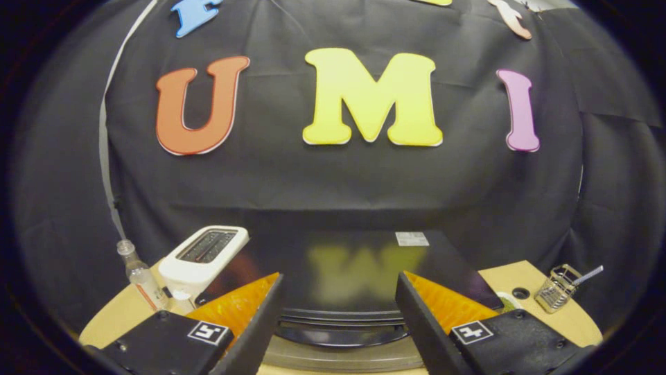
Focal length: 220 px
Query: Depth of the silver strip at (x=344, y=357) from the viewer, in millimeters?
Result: It's about 226 mm away.
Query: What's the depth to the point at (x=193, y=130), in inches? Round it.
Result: About 20 in from the camera.
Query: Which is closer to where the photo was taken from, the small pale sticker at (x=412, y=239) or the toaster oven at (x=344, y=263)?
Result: It's the toaster oven.
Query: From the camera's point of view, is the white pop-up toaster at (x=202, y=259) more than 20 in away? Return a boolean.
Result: False
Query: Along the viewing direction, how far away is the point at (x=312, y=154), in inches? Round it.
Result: Estimated at 20 in.
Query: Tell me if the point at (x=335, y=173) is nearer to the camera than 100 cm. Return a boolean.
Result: True
